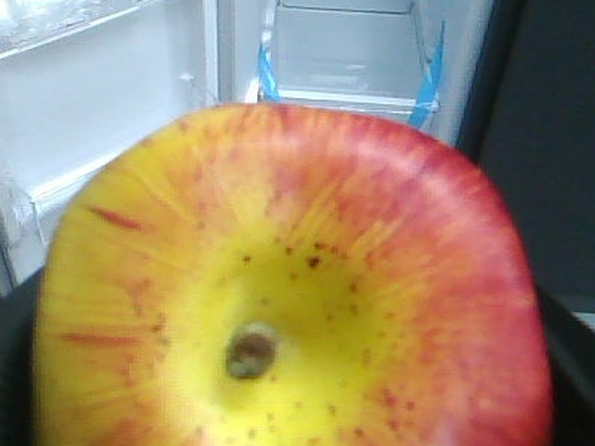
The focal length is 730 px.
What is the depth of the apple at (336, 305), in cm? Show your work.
Real size ≈ 6.1 cm
Opposite edges: (37, 305), (536, 305)
Size in pixels = 536 − 37 = 499 px
Distance from the camera = focal length × real size / size in pixels = 730 × 6.1 / 499 = 8.9 cm
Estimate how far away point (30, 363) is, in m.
0.088
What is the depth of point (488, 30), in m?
1.054
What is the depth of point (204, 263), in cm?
9.0
